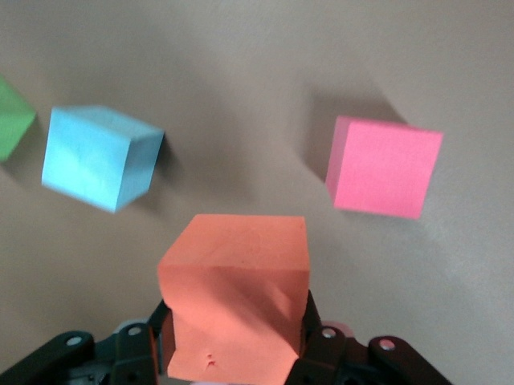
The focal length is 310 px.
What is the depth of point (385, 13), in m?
0.23
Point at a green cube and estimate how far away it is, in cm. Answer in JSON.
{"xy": [17, 112], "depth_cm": 26.9}
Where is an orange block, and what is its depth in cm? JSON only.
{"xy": [233, 273], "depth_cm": 12.5}
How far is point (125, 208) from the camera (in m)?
0.30
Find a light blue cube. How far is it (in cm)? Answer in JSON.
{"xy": [100, 156], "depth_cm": 22.6}
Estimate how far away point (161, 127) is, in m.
0.27
